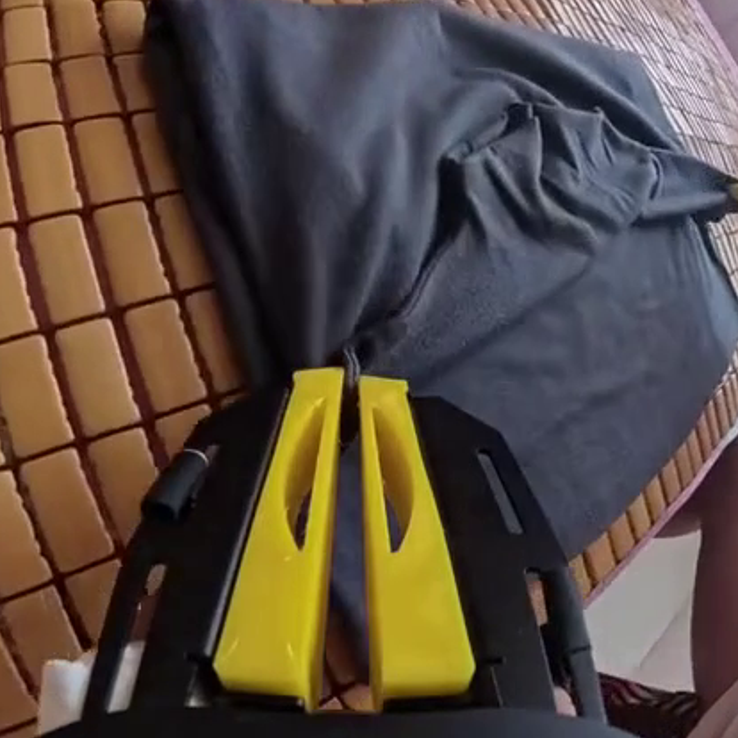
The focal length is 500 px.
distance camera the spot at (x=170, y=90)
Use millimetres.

173

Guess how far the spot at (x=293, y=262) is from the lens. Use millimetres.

170

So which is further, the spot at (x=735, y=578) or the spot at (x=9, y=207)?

spot at (x=735, y=578)

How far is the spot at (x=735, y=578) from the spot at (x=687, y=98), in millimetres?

533

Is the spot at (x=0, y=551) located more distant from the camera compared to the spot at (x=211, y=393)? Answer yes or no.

No.

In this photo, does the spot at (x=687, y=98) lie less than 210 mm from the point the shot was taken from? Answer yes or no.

No.

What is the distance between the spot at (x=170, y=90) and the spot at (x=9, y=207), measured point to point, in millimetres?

78

